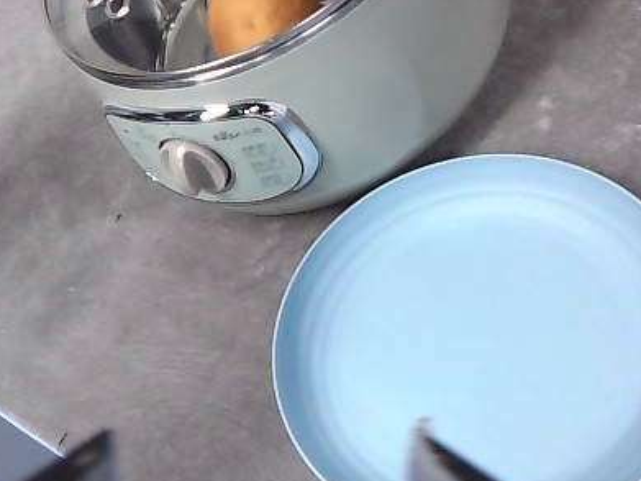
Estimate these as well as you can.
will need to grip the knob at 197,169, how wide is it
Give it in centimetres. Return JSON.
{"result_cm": 3.6}

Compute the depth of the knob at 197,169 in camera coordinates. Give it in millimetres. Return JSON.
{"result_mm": 387}

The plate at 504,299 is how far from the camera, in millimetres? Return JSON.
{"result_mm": 375}

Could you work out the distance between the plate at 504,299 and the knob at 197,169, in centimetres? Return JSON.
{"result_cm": 17.1}

